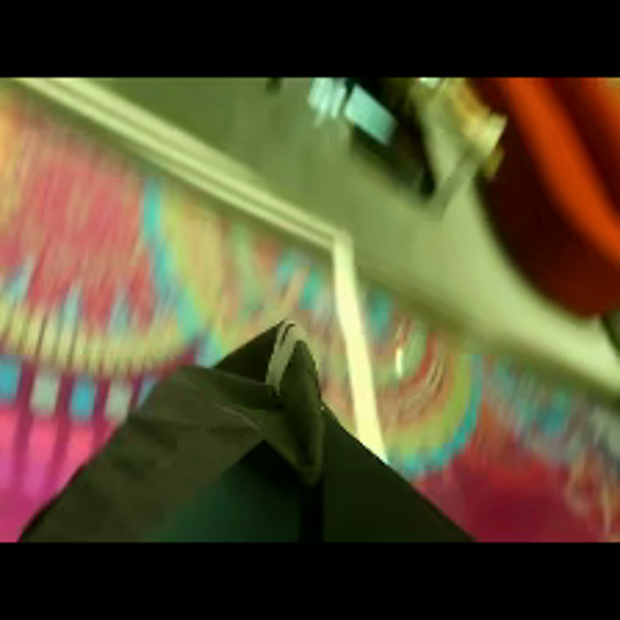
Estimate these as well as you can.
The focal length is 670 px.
Q1. Depth to the point at <546, 388>, please. Answer in inches.
A1. About 40.9in.

Q2. Depth to the point at <474, 477>, please. Answer in inches.
A2. About 31.4in.

Q3. Depth to the point at <543, 458>, please. Answer in inches.
A3. About 35.7in.

